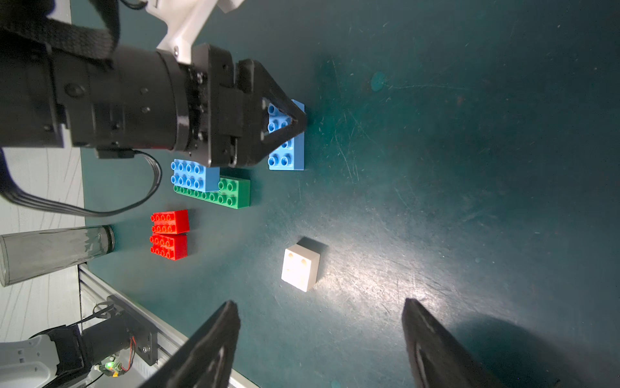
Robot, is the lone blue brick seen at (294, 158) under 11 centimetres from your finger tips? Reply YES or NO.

NO

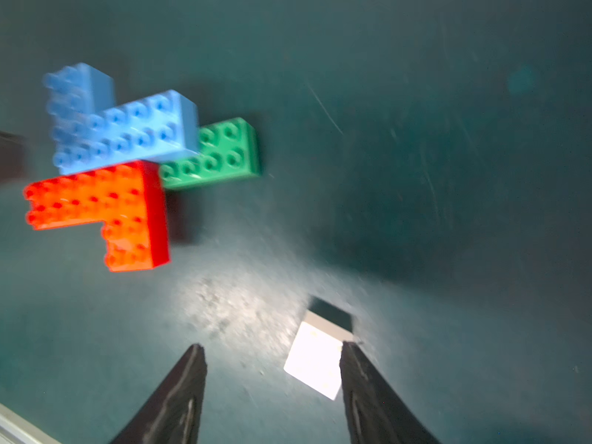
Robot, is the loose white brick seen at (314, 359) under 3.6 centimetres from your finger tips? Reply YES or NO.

NO

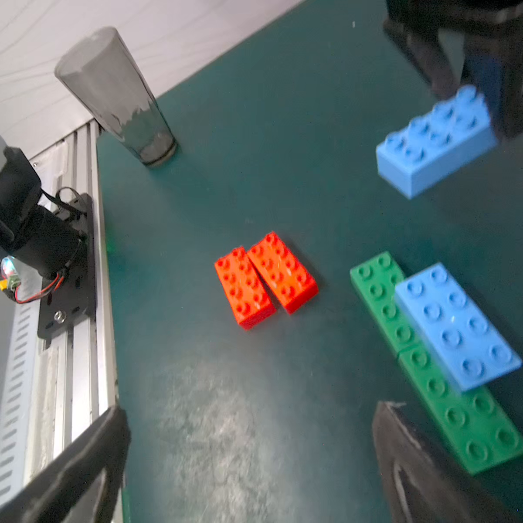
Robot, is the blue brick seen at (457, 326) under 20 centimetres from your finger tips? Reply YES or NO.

YES

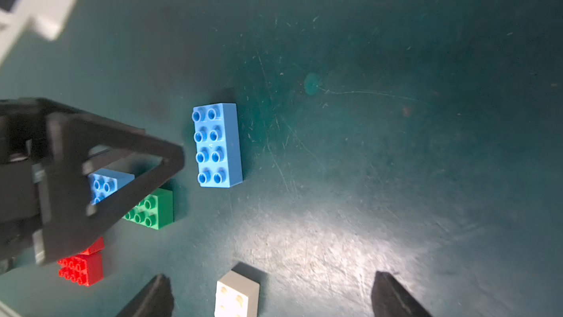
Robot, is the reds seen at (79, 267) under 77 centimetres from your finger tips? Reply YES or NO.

YES

